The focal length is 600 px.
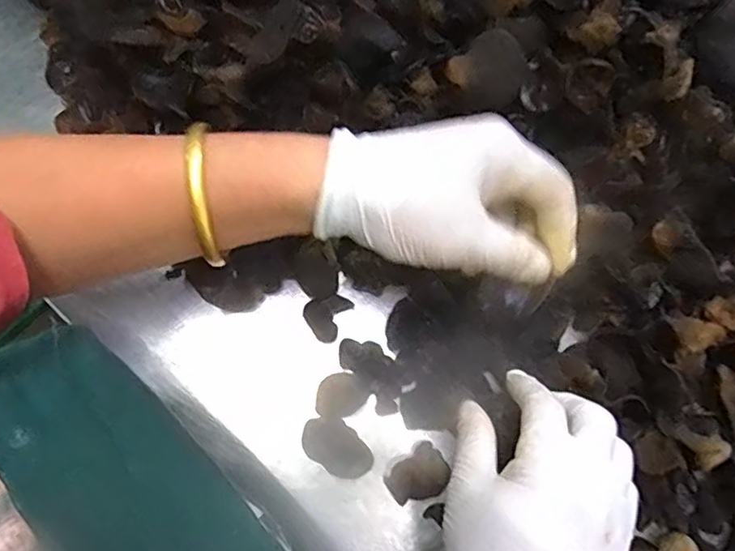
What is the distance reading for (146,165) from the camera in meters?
0.256

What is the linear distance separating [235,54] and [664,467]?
0.324 m

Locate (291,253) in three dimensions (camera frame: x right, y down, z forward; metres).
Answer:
(-0.045, -0.013, 0.354)

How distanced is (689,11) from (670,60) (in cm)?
2.6

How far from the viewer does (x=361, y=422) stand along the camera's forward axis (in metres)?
0.358

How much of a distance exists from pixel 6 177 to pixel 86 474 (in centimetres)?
14.1

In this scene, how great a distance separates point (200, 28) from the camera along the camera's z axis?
34.3 cm

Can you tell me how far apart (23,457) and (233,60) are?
262 millimetres

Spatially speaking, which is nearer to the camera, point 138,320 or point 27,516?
point 27,516

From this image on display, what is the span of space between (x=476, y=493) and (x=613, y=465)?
2.65 inches

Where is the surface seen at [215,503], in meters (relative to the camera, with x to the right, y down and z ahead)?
(-0.052, 0.078, 0.202)

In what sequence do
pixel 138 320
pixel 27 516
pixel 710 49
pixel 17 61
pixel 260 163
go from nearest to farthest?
pixel 27 516, pixel 260 163, pixel 710 49, pixel 138 320, pixel 17 61

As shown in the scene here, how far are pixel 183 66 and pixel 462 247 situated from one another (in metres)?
0.207

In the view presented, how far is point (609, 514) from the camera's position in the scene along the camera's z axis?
0.889ft

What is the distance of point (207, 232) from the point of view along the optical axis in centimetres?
26.3

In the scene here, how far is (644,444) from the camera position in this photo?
0.320 meters

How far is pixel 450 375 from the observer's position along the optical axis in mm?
356

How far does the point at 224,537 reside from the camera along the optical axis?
0.646 ft

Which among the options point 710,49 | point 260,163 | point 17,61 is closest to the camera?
point 260,163

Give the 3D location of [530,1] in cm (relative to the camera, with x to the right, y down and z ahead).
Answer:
(8.6, -14.5, 32.6)

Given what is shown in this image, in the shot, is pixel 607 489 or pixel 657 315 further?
pixel 657 315

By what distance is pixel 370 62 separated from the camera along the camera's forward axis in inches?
13.60

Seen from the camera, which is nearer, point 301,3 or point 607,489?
point 607,489
